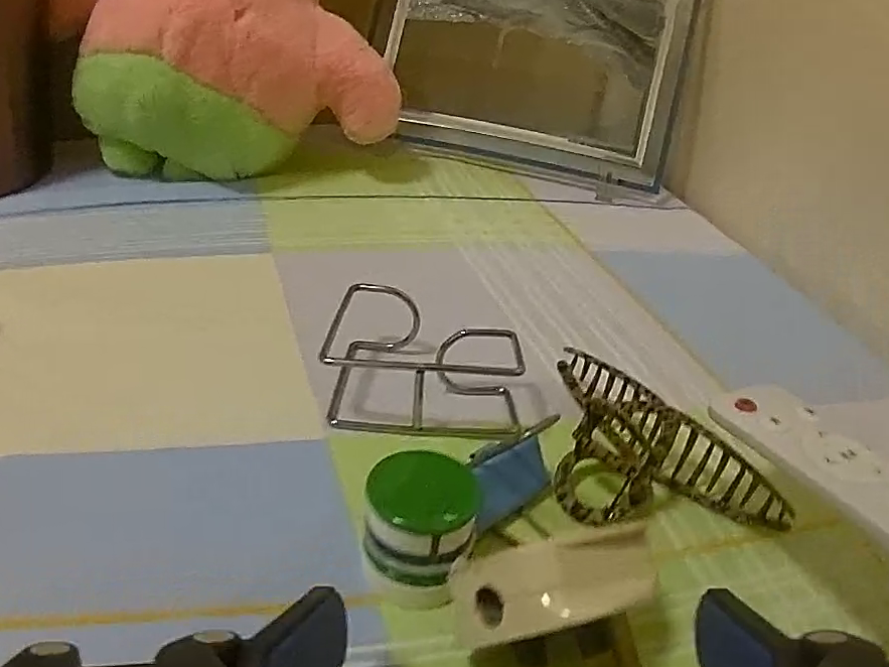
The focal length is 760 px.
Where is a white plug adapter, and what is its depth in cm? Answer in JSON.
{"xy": [556, 583], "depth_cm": 16.3}
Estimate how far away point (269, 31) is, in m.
0.36
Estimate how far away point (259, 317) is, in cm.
30.2
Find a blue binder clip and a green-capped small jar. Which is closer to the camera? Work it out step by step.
Blue binder clip: pixel (509, 477), depth ~ 23.2 cm
Green-capped small jar: pixel (420, 518), depth ~ 18.6 cm
Compare the depths: 18.6 < 23.2
Closer to the camera: green-capped small jar
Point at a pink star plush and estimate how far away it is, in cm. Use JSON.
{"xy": [224, 18], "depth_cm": 33.9}
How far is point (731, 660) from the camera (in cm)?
12.2
